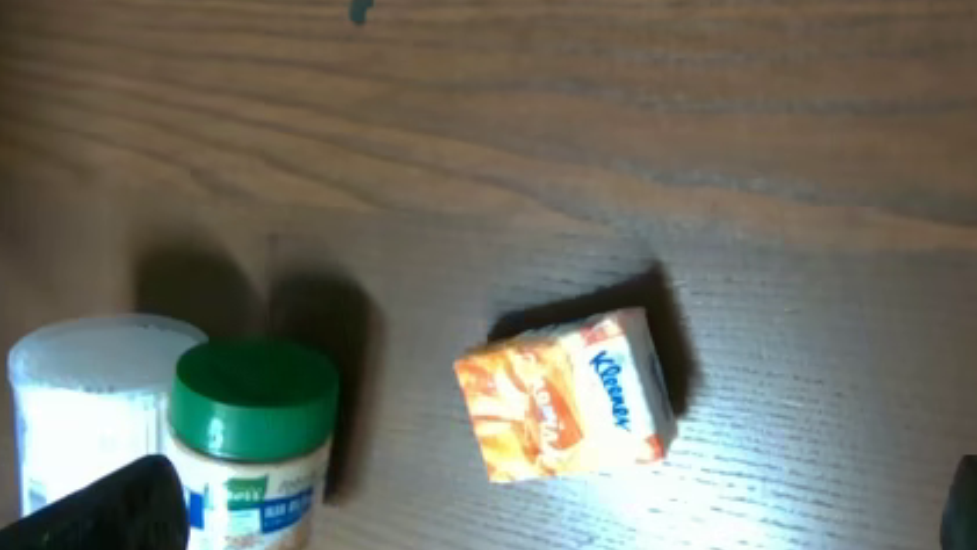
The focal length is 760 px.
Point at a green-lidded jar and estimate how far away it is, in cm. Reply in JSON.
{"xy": [254, 393], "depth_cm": 29.7}
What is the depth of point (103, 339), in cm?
34.2
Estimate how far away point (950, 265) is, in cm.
24.2
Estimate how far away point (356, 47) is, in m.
0.310
